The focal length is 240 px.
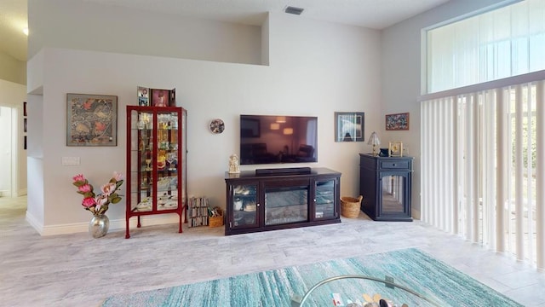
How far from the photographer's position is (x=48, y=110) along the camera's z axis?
10.7ft

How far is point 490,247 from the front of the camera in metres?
2.93

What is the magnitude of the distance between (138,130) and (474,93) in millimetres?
4637

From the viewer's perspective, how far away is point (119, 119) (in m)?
3.53

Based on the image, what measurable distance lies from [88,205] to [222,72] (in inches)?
107

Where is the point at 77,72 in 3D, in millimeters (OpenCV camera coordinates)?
(-2767, -1144, 3361)

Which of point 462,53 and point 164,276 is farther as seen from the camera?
point 462,53

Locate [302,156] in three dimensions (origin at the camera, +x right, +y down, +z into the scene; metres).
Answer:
(0.54, 0.05, 4.19)

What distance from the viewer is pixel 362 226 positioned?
12.0ft

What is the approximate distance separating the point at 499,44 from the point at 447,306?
317 centimetres

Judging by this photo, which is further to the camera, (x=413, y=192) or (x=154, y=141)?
(x=413, y=192)

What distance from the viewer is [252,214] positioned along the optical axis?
136 inches

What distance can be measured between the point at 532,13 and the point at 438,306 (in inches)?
133

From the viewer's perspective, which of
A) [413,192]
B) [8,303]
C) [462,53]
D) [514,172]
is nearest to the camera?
[8,303]

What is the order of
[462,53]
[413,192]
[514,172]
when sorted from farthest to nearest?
[413,192], [462,53], [514,172]

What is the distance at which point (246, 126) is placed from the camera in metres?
3.93

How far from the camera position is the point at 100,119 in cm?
345

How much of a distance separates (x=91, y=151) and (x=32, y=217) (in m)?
1.51

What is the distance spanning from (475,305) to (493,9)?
3504 mm

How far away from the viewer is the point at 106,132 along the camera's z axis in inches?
137

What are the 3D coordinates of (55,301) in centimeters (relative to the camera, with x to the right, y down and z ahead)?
(-180, 123, 196)

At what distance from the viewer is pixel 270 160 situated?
404 centimetres

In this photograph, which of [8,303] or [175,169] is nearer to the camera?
[8,303]
